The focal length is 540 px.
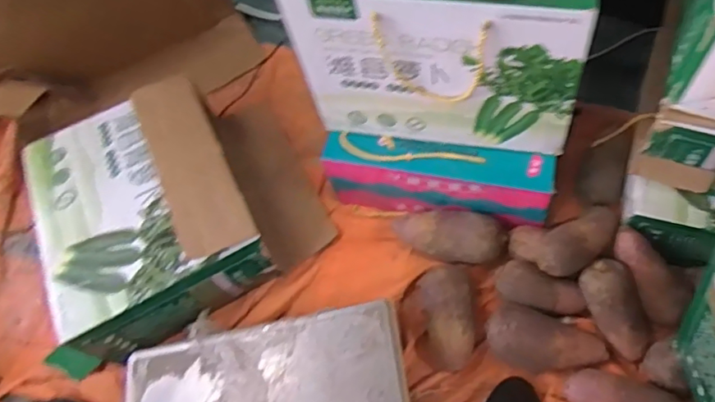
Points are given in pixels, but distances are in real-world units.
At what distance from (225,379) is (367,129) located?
1.253 ft

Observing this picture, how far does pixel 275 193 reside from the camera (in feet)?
3.274

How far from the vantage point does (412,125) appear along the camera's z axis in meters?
0.773

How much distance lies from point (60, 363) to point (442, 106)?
2.211 ft

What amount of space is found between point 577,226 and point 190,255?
529mm

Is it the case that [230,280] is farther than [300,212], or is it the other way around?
[300,212]

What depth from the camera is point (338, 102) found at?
771 millimetres

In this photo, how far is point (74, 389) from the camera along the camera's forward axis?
85.5cm

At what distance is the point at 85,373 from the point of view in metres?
0.896

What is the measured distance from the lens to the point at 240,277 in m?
0.809

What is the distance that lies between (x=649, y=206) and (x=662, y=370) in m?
0.213

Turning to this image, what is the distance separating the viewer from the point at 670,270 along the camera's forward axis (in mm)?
725

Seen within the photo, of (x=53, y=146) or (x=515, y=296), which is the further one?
(x=53, y=146)

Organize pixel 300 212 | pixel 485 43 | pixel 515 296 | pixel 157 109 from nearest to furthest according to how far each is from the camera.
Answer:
pixel 485 43, pixel 515 296, pixel 157 109, pixel 300 212

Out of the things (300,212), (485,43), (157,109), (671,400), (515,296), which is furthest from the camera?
(300,212)

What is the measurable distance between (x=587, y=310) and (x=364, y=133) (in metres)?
0.414

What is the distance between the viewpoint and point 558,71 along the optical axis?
60.3 cm

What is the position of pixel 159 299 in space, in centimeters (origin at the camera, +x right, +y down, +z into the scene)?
(-25.5, 12.8, 77.9)

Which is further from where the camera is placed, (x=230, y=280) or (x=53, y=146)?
(x=53, y=146)

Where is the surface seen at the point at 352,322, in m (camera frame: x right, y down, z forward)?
(-0.001, 0.156, 0.726)

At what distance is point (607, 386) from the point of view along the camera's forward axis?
670mm

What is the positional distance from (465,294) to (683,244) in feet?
1.005

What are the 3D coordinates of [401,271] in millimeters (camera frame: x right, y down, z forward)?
(72, 107, 852)
